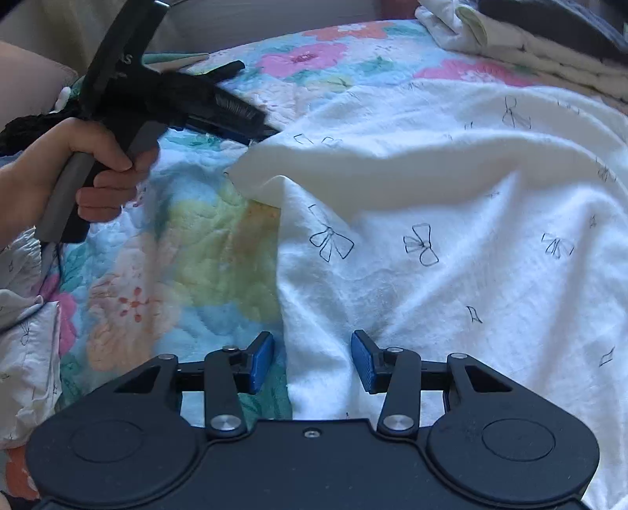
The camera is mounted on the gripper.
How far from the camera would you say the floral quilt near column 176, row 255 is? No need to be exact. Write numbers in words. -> twenty-one centimetres
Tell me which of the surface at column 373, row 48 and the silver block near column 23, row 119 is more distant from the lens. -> not in frame
